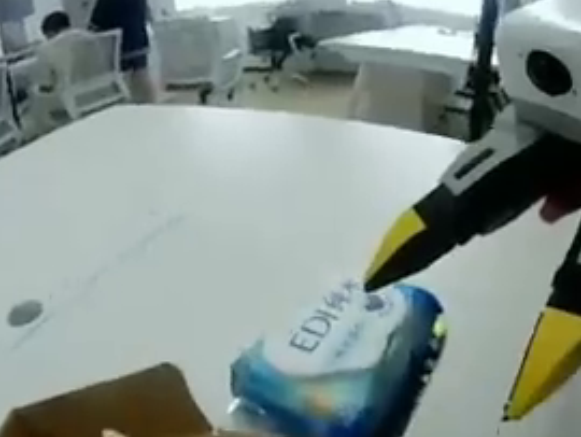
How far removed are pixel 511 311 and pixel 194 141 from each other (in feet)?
2.025

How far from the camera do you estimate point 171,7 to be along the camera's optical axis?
5.183 metres

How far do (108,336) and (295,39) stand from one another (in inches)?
170.92

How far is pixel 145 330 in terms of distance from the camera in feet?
1.229

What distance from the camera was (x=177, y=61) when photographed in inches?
135.16

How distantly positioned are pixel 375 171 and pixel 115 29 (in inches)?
110.89

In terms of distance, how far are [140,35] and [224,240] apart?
304.8 cm

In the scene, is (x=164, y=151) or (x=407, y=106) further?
(x=407, y=106)

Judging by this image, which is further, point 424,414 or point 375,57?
point 375,57

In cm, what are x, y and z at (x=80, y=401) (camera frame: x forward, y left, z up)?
(21.5, 11.5, -9.5)

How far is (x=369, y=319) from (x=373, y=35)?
2731 mm

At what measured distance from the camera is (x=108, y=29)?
2829 mm

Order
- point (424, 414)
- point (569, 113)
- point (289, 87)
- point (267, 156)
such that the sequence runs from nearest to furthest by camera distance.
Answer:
point (569, 113), point (424, 414), point (267, 156), point (289, 87)

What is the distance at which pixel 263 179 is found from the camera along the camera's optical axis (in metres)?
0.646

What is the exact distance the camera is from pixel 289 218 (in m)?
0.545

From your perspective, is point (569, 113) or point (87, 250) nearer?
point (569, 113)

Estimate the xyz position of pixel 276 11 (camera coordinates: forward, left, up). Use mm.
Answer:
(4516, 131, 2223)

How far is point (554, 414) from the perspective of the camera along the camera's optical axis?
0.929 ft

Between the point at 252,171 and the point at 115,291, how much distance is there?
0.310 meters

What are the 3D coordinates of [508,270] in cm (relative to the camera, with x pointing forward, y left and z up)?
(45.0, -23.5, -4.6)

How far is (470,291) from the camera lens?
417 mm

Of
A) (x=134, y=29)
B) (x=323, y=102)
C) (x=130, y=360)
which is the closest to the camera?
(x=130, y=360)

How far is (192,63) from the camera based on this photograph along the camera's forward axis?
134.26 inches
